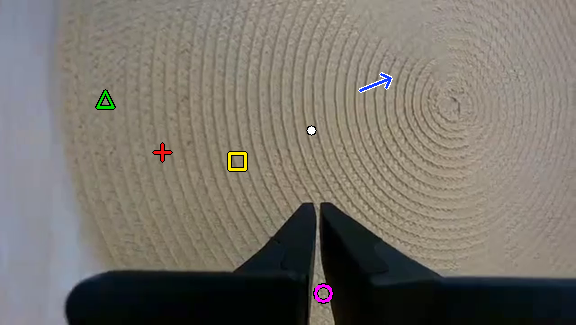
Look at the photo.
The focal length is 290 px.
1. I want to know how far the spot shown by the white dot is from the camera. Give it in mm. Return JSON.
{"answer_mm": 146}
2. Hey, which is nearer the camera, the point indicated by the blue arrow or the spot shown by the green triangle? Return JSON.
{"answer": "spot shown by the green triangle"}
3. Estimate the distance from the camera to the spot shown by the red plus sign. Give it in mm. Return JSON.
{"answer_mm": 129}
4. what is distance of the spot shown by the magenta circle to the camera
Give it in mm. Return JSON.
{"answer_mm": 143}
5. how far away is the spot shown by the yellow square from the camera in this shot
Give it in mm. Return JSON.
{"answer_mm": 136}
